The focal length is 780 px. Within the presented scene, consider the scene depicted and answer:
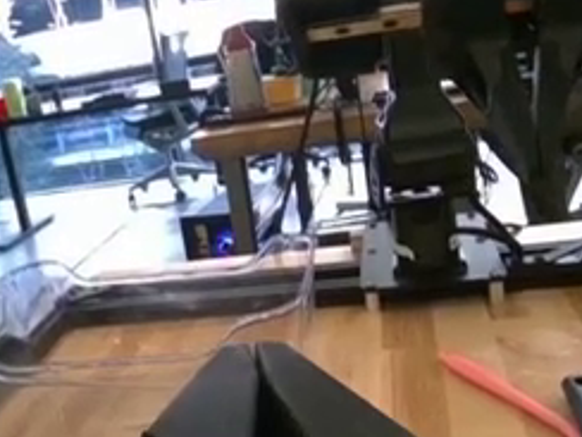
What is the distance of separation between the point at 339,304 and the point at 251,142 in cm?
128.6

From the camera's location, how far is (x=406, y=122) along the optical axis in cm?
67.1

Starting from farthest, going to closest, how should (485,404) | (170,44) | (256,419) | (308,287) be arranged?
(170,44) → (308,287) → (485,404) → (256,419)

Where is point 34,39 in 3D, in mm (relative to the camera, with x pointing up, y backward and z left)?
(1052, -4407, 1506)

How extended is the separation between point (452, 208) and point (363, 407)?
0.648m

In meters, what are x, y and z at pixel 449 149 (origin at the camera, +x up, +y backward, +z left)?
(0.057, -0.674, -0.130)

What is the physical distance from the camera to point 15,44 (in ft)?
14.523

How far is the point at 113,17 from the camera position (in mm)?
4326

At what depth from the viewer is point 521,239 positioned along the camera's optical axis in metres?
0.784

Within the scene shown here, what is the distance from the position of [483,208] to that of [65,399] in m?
0.403

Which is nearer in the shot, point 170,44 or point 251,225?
point 251,225

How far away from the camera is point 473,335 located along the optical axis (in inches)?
25.02

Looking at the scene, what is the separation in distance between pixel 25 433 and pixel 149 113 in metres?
3.673

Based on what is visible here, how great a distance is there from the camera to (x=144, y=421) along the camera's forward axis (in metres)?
0.562

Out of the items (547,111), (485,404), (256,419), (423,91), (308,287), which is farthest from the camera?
(308,287)

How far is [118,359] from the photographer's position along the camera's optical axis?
0.676 meters

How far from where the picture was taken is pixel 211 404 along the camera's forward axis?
0.272ft

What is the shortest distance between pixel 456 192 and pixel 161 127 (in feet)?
11.173

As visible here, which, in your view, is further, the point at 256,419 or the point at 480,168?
the point at 480,168

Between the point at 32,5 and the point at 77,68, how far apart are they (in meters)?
0.443

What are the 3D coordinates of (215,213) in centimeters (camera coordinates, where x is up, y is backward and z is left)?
(1.5, -259.0, 25.8)

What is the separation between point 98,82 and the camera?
4428 mm
